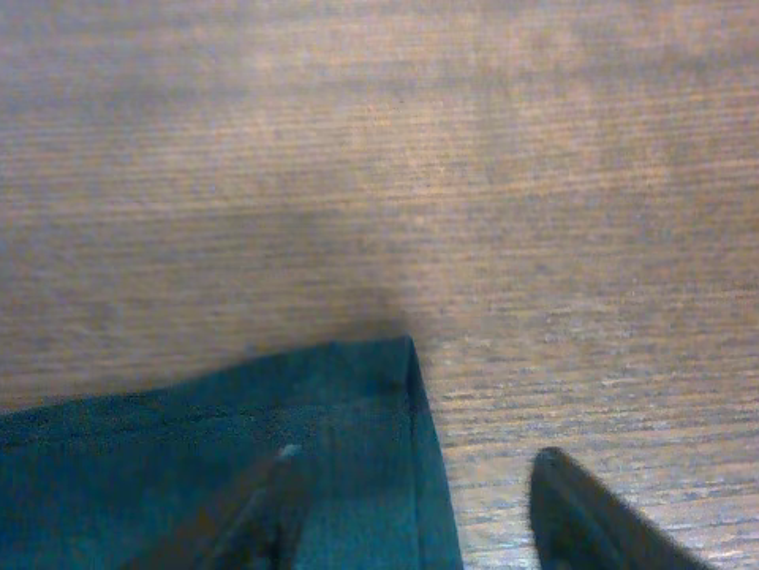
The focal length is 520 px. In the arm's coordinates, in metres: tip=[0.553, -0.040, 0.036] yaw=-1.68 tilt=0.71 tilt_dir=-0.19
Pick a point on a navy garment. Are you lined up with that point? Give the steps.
Navy garment: at (54, 485)
Going straight down, the gripper lands at: (400, 459)
Gap right in the image ≈ -0.086 m
Gap up in the image ≈ -0.007 m
Image right, in the arm's axes = (cos(yaw), sin(yaw)) = (cos(-1.68), sin(-1.68)) = (-0.109, -0.994)
Image up, in the arm's axes = (-sin(yaw), cos(yaw)) = (0.994, -0.109)
Move = gap right * image right + gap up * image up = -0.086 * (-0.109, -0.994) + (-0.007) * (0.994, -0.109) = (0.002, 0.086) m
Target = tip + move = (0.553, -0.040) + (0.002, 0.086) = (0.555, 0.046) m
Length of the move = sqrt(0.002^2 + 0.086^2) = 0.086 m
Lined up (within 0.02 m)? 0.086 >= 0.02, so no
